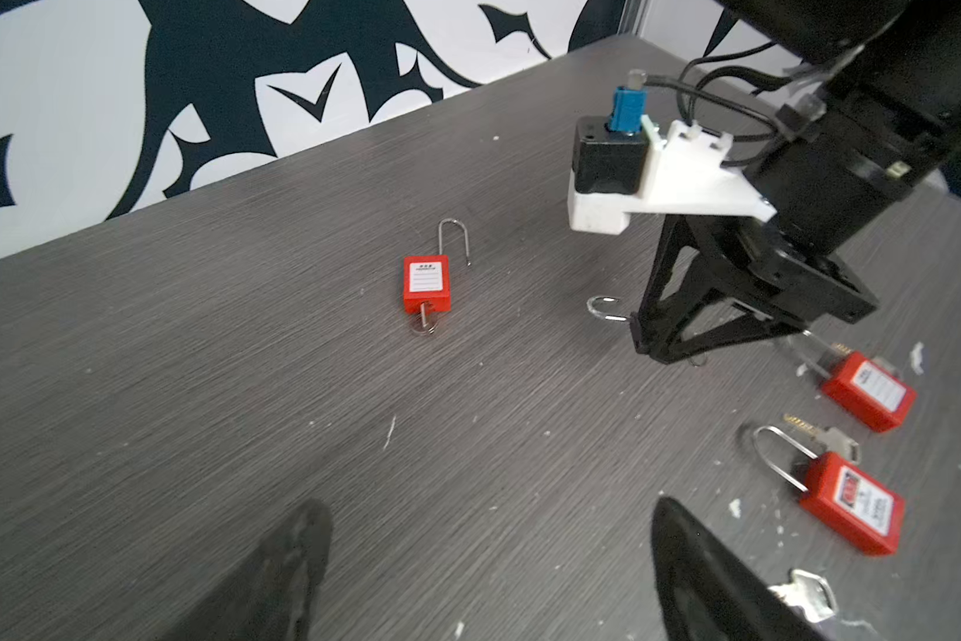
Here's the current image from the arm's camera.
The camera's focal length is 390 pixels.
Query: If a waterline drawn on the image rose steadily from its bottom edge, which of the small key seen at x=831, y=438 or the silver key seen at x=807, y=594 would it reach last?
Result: the small key
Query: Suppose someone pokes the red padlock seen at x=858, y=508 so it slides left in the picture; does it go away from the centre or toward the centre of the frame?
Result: toward the centre
